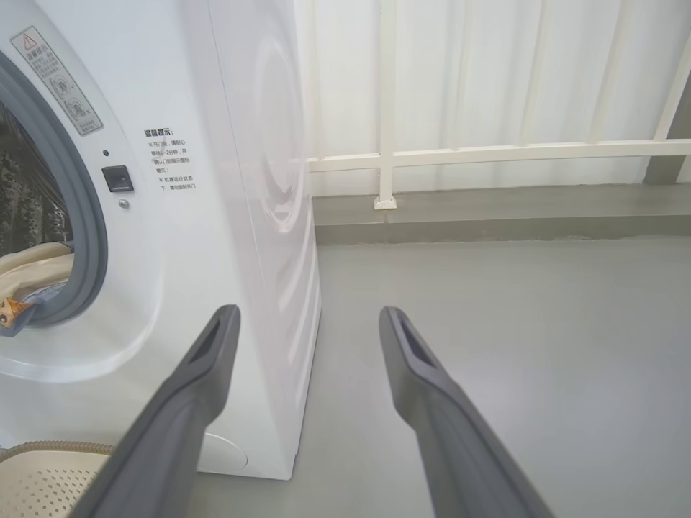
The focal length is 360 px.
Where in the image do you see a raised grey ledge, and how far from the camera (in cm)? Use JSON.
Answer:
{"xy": [522, 216], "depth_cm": 115.4}

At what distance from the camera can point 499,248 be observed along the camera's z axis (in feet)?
3.67

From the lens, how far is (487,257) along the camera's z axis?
42.43 inches

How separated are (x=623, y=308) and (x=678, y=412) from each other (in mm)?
294

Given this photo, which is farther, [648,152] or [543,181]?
[543,181]

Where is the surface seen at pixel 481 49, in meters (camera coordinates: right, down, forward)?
(0.377, -0.587, 1.082)

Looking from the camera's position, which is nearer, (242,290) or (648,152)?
(242,290)

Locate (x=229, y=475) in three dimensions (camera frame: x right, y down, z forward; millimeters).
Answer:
(-179, 340, 512)

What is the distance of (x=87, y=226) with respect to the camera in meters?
0.31

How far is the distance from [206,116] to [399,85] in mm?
1006

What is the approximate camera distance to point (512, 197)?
4.204 feet

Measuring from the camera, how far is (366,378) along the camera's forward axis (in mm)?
687

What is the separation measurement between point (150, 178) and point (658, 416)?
793 mm

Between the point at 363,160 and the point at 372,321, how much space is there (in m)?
0.59

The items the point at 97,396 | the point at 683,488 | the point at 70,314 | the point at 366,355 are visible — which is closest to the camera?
the point at 70,314

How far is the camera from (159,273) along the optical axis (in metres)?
0.32

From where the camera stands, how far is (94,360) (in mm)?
397

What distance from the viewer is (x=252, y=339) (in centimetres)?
35.0

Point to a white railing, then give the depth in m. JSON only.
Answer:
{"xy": [485, 153], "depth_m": 1.195}
